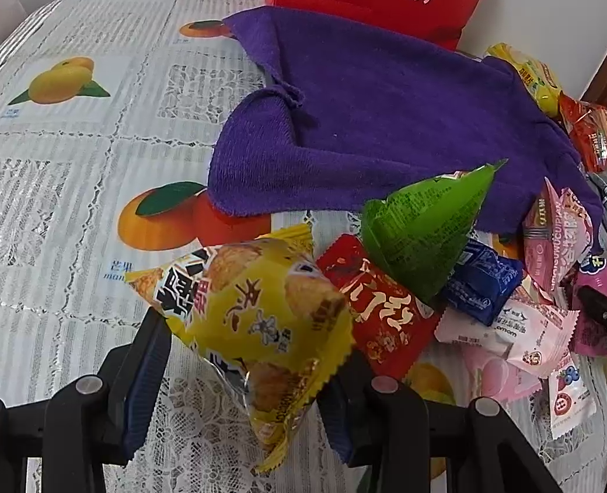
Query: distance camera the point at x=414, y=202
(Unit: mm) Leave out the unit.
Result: 174
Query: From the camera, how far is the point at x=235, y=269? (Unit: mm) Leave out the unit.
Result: 85
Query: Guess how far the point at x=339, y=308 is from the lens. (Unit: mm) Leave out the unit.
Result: 79
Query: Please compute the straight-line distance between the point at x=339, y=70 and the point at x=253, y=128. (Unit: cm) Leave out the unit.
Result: 16.0
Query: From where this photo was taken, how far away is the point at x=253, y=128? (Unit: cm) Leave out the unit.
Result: 18.3
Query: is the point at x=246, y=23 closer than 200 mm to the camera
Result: Nope
